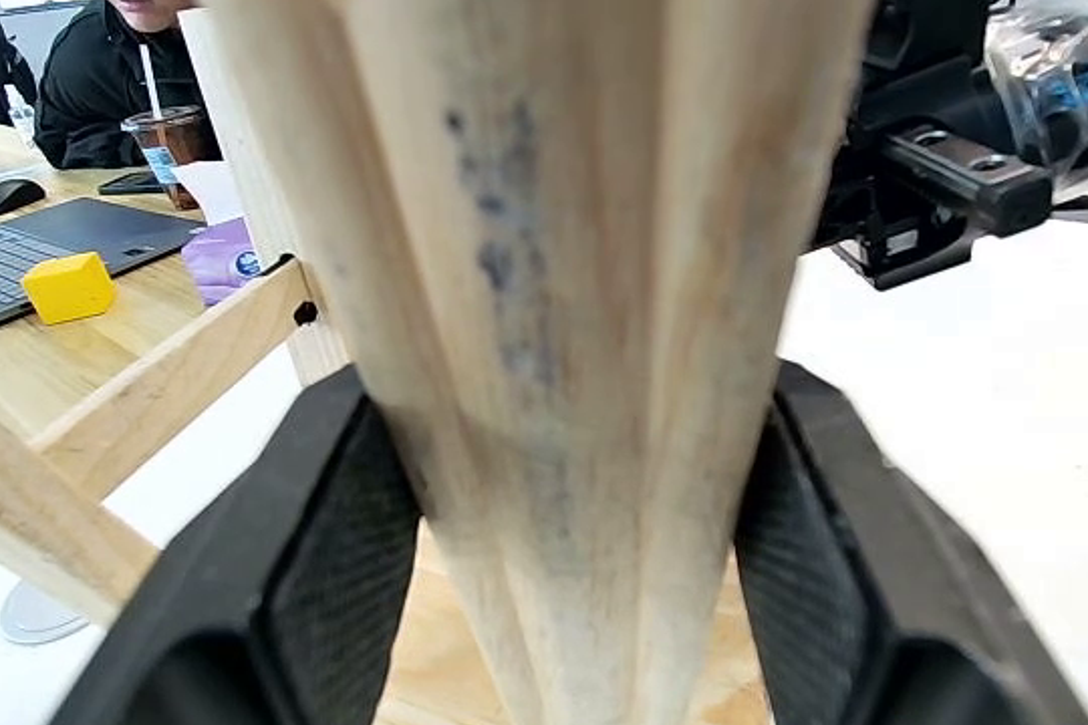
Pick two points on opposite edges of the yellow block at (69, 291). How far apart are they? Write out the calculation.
Physical size ≈ 5.1 cm
Edges: (62, 259), (76, 320)
Size in the image = √((76 − 62)² + (320 − 259)²) = 63 px
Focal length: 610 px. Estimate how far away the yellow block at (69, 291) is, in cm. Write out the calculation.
Distance from the camera = focal length × physical size / size in the image = 610 × 5.1 / 63 = 49.4 cm
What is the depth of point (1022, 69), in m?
0.161
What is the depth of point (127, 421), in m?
0.179
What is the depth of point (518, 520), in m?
0.076
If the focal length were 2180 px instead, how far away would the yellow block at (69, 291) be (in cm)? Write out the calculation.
Distance from the camera = focal length × physical size / size in the image = 2180 × 5.1 / 63 = 176.5 cm
